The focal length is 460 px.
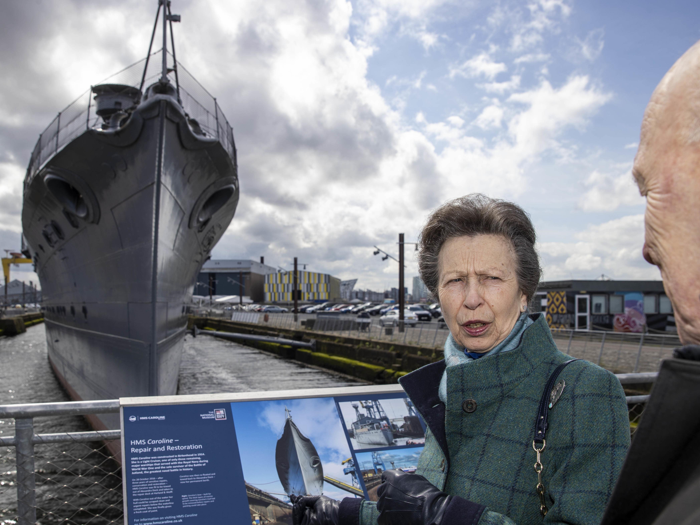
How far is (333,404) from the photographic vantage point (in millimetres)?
2263

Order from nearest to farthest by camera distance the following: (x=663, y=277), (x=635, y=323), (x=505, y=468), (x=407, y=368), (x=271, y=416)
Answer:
(x=663, y=277) → (x=505, y=468) → (x=271, y=416) → (x=407, y=368) → (x=635, y=323)

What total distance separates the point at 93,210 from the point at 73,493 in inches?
196

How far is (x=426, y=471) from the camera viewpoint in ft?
4.64

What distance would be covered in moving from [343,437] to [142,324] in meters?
7.11

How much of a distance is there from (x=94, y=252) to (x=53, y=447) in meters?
3.83

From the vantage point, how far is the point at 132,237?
27.4ft

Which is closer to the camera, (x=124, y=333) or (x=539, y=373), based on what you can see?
(x=539, y=373)

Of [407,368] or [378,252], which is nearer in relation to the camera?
[407,368]

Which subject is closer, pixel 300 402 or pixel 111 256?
pixel 300 402

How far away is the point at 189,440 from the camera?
2004mm

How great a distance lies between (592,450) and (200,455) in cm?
156

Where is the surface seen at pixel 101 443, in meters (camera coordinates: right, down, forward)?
(-4.81, 3.49, 8.97)

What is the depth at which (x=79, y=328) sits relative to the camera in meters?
10.9

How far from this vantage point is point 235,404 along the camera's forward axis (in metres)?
2.16

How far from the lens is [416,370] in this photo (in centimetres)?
150

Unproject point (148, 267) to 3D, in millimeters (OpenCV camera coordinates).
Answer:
(-3543, 87, 8144)

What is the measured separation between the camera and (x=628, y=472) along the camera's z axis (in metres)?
0.64

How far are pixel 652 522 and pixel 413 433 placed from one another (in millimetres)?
1758

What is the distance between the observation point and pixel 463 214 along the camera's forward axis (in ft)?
5.20

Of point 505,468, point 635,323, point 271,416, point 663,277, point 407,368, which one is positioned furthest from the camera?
point 635,323

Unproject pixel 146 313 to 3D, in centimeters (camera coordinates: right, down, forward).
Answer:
(-360, 90, 821)

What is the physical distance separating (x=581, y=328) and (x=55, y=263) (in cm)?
1833
